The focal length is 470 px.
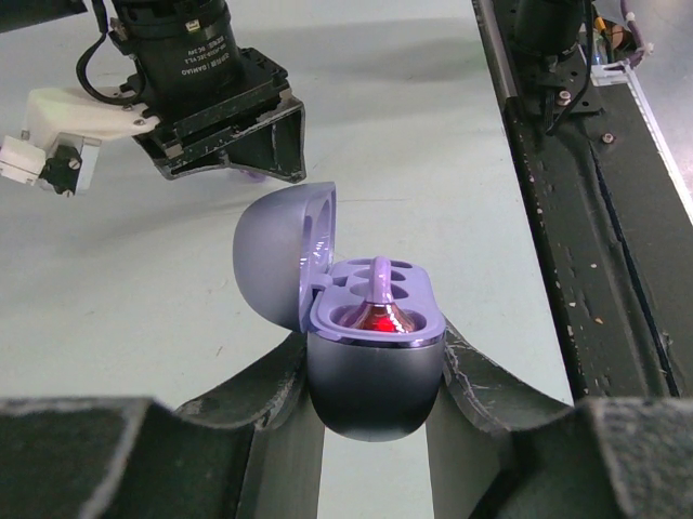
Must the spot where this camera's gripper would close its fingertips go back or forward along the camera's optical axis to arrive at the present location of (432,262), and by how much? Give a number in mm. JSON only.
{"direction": "forward", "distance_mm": 211}

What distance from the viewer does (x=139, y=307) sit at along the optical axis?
1.203 ft

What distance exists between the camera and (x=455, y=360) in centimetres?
9.6

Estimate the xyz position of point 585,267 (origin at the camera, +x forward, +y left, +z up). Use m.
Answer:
(0.342, -0.183, -0.006)

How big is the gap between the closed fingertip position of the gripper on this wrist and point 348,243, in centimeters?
22.9

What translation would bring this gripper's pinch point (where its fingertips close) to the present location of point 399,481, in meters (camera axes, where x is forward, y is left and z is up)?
(-0.095, 0.005, -0.007)

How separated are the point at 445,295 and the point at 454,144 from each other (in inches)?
5.92

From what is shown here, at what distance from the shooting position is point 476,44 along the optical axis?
47.6 centimetres

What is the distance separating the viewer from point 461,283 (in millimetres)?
349

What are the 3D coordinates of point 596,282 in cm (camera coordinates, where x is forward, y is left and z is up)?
(33.5, -18.8, -1.8)

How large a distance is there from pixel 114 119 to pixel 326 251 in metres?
0.22

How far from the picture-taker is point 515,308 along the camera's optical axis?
1.098ft

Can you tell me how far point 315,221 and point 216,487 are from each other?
82 millimetres

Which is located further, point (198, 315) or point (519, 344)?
point (198, 315)

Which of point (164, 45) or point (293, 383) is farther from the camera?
point (164, 45)

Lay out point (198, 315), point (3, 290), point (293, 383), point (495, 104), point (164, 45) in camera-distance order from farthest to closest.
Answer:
point (495, 104) > point (3, 290) > point (198, 315) > point (164, 45) > point (293, 383)

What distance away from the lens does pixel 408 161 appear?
41.0 centimetres

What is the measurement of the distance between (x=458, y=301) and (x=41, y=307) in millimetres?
319

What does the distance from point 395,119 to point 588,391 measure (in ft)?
0.93

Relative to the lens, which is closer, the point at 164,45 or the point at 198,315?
the point at 164,45

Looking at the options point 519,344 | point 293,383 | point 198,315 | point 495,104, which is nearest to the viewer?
point 293,383

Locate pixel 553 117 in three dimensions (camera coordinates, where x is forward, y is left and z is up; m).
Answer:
(0.402, -0.186, 0.127)

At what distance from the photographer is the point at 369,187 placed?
400 millimetres

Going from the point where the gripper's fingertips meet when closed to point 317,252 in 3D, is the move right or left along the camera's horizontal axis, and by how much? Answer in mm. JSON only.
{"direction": "left", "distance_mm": 17}

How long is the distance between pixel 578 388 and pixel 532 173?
0.18m

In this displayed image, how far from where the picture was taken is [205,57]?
27.0 centimetres

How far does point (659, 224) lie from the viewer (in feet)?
1.15
